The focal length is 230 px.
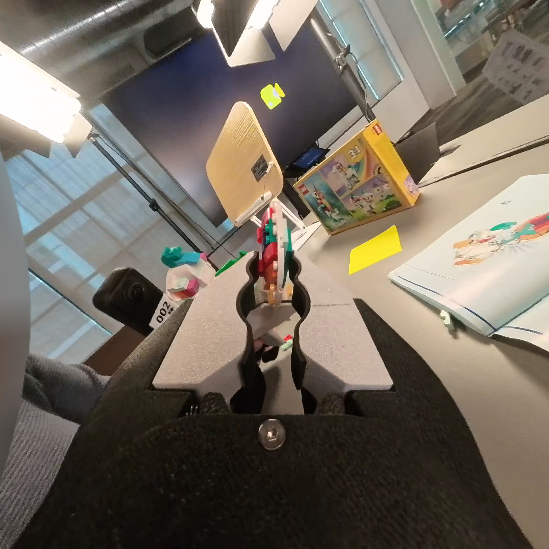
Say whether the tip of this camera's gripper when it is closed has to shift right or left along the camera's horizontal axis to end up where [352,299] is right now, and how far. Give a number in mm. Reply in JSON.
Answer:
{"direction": "right", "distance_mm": 33}

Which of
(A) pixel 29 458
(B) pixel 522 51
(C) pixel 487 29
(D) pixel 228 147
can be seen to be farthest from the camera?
(C) pixel 487 29

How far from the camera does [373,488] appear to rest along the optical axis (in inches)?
1.67

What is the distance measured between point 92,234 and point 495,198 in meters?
3.294

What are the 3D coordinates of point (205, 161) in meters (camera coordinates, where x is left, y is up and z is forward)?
(0.462, 0.762, 1.548)

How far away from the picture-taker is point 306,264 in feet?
0.389

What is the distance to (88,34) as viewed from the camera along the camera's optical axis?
190.7 centimetres

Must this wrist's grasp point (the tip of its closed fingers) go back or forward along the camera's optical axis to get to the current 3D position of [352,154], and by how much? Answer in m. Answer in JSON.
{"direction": "forward", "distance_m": 0.214}

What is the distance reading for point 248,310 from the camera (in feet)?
0.353

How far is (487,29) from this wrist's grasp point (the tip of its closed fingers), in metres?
6.135

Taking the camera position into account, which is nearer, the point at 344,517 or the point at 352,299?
the point at 344,517

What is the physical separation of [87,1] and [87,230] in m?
1.926

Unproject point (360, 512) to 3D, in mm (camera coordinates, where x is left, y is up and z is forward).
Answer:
(-15, -41, 40)

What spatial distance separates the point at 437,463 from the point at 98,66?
3737 mm

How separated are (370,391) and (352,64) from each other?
5017mm

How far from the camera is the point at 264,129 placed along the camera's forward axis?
165.6 cm

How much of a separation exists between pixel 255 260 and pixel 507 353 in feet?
0.533

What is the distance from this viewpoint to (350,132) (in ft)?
11.898

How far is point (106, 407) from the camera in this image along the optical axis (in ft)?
0.194

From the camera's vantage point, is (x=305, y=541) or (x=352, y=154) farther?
(x=352, y=154)

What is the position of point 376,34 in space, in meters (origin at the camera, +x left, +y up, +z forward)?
(-1.700, 3.997, 3.830)

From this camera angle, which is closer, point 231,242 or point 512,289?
point 512,289

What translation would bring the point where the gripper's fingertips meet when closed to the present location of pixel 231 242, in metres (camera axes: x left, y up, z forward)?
(0.567, 0.409, 2.901)

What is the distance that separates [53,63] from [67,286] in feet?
6.707

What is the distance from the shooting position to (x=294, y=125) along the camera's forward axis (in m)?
1.722

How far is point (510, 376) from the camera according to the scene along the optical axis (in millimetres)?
131

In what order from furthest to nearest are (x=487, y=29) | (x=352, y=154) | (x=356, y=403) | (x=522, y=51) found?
(x=487, y=29) → (x=522, y=51) → (x=352, y=154) → (x=356, y=403)
